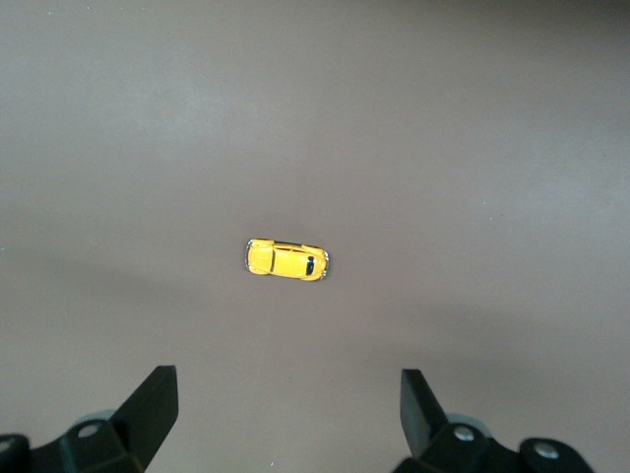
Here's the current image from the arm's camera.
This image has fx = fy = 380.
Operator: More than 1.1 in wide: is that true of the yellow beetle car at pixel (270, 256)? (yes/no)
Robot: Yes.
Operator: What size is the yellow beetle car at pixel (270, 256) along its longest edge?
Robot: 11.2 cm.
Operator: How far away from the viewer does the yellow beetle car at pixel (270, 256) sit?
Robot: 50.5 cm.
